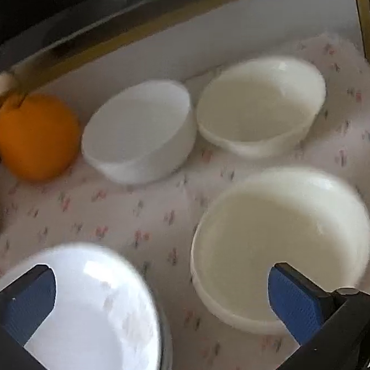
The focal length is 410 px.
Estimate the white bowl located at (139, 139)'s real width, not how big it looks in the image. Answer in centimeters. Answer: 10.9
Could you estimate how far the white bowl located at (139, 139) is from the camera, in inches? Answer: 16.6
